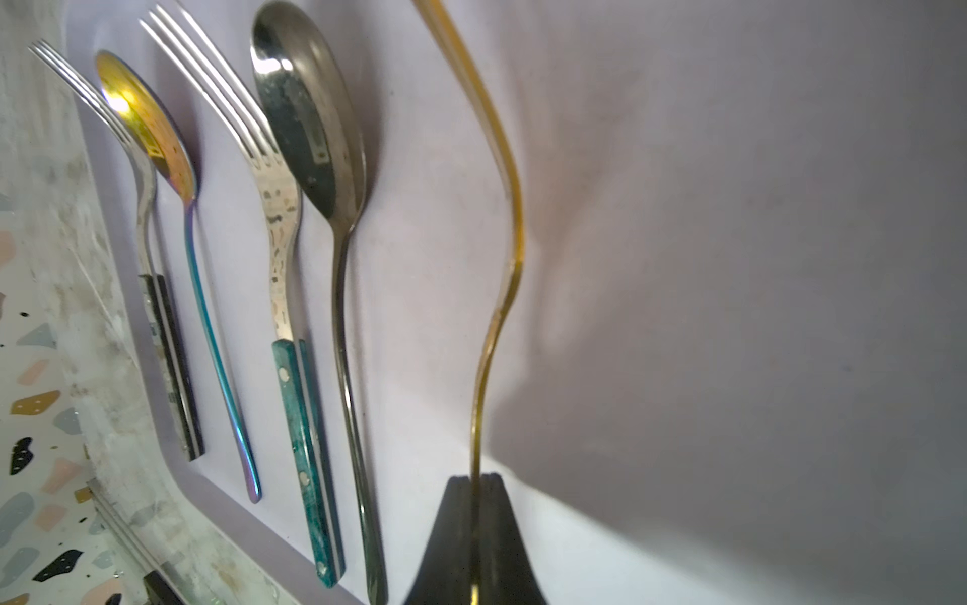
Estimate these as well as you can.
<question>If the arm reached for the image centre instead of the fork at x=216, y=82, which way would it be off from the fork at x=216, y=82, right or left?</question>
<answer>right</answer>
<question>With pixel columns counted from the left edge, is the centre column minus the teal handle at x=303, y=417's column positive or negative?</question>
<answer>positive</answer>
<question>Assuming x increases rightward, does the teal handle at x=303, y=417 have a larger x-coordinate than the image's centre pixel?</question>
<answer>no</answer>
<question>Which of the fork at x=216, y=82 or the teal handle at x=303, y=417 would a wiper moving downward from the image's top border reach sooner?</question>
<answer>the fork</answer>
